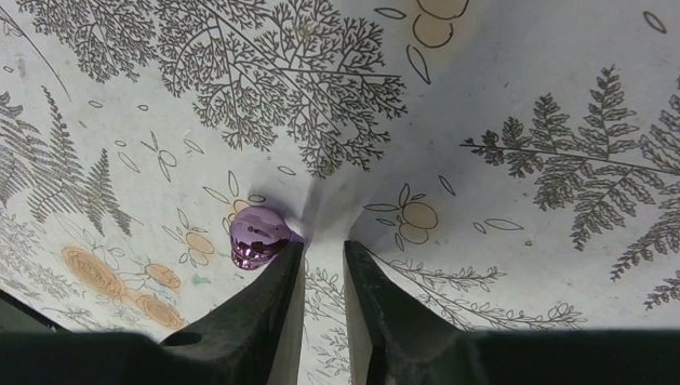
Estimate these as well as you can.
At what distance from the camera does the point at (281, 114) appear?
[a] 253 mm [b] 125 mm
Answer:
b
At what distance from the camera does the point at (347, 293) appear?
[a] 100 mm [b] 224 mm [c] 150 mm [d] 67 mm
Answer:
c
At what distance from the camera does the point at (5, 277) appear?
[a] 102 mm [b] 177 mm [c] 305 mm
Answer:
c
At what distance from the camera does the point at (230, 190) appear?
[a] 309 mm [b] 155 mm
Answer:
b
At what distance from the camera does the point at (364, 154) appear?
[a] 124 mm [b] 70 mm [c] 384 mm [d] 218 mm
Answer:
a
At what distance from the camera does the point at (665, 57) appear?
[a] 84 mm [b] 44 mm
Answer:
a
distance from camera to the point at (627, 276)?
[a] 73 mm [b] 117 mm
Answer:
b
